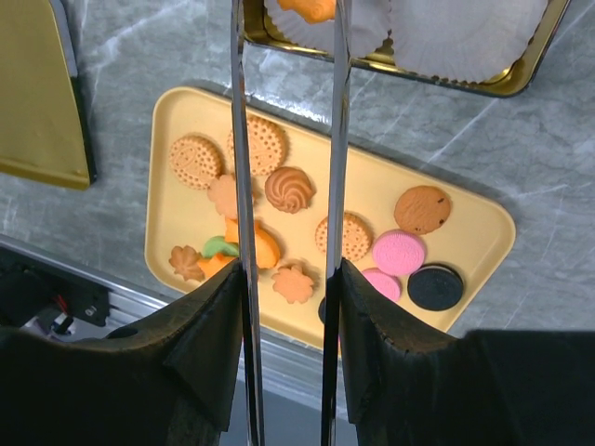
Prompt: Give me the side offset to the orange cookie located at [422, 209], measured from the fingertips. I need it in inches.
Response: Right: 3.8 in

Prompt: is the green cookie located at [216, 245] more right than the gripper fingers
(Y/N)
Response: N

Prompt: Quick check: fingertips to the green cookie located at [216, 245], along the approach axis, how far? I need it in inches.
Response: 5.1 in

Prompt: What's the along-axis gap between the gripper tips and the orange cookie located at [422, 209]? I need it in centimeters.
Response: 11.1 cm

